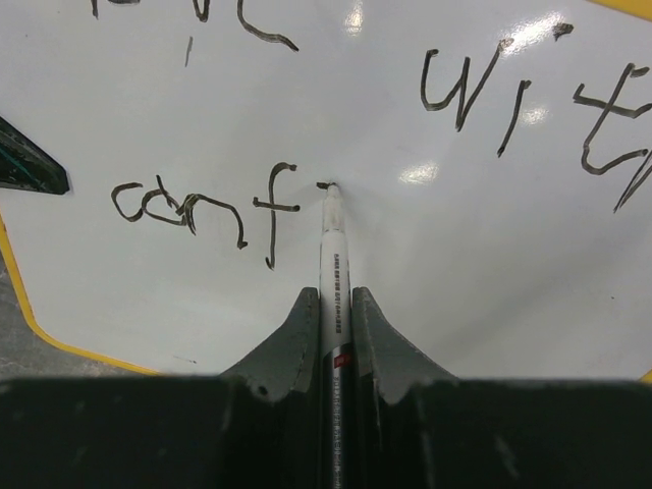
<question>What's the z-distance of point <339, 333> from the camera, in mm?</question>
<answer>100</answer>
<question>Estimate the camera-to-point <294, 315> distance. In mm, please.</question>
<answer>111</answer>
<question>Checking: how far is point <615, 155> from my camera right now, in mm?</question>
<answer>151</answer>
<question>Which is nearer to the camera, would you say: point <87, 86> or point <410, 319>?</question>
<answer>point <87, 86></answer>
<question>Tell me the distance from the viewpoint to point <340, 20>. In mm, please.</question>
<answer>142</answer>
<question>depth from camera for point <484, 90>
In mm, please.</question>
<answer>147</answer>
